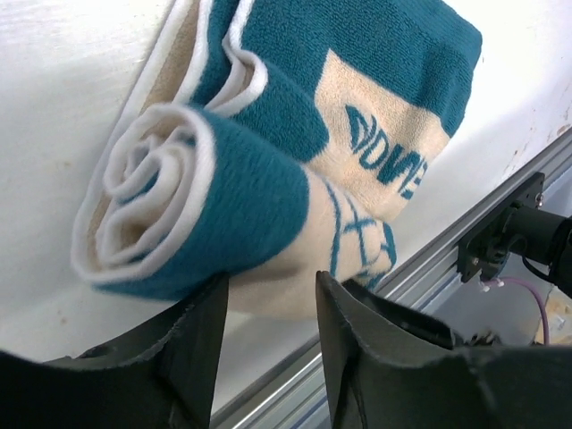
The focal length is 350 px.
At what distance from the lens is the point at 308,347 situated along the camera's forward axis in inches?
11.51

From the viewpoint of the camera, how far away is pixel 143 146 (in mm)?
121

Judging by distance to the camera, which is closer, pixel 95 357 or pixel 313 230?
pixel 95 357

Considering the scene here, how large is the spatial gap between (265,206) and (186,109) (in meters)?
0.041

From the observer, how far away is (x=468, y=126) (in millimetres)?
332

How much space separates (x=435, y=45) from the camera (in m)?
0.193

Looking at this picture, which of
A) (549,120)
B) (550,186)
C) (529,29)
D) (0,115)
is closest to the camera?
(0,115)

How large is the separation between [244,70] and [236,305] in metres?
0.099

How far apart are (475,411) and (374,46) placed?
0.183 m

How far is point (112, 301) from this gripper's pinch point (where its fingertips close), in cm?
8.6

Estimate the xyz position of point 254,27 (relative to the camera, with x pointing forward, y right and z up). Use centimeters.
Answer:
(14.4, -1.6, 7.9)

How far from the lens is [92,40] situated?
0.132m

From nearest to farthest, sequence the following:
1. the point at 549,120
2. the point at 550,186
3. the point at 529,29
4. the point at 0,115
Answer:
the point at 0,115, the point at 529,29, the point at 549,120, the point at 550,186

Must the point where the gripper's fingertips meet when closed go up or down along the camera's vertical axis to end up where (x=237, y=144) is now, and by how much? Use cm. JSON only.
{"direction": "up", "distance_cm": 4.8}

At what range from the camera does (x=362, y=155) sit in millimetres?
198

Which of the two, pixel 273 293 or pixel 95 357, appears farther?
pixel 273 293

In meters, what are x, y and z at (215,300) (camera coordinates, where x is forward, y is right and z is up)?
(0.118, -0.026, -0.028)

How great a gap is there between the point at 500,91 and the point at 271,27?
0.302m

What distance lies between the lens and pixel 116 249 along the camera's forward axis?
0.120 m

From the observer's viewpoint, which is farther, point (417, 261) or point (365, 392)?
point (417, 261)

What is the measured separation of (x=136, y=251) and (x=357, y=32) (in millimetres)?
145

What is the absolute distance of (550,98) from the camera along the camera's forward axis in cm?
44.0

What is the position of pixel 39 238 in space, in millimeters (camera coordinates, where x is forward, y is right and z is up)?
(143, -105, -9)

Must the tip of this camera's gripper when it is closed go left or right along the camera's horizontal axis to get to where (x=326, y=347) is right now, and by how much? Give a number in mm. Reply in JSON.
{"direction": "right", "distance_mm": 19}

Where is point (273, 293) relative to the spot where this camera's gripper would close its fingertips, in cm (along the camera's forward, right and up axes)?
(0.8, 0.0, -1.0)

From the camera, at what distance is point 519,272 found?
0.585 meters

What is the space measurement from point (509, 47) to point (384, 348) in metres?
0.374
